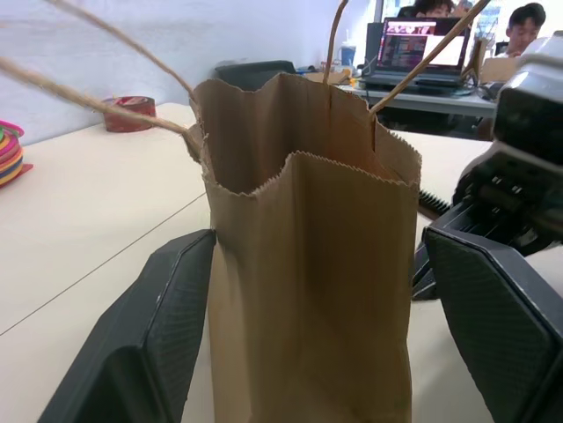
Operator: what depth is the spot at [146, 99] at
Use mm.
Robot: Estimated at 729 mm.
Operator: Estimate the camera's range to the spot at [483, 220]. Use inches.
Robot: Roughly 7.7 in.
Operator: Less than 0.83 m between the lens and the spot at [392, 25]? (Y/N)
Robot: N
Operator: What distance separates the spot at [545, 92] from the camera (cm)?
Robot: Looks like 15.6 cm.
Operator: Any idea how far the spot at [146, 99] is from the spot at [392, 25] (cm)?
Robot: I get 99.0 cm.
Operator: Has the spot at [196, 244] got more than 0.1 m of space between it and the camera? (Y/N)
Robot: N
